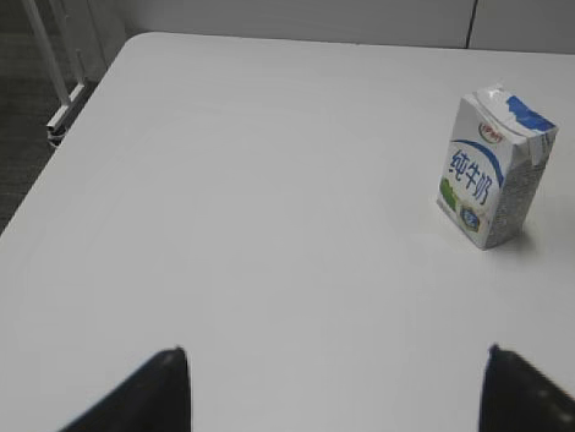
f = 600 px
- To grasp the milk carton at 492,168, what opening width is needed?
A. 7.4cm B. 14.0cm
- A.
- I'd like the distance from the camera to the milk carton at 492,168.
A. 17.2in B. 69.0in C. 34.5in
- A.
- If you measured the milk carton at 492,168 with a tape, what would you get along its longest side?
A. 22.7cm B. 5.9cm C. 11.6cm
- C.
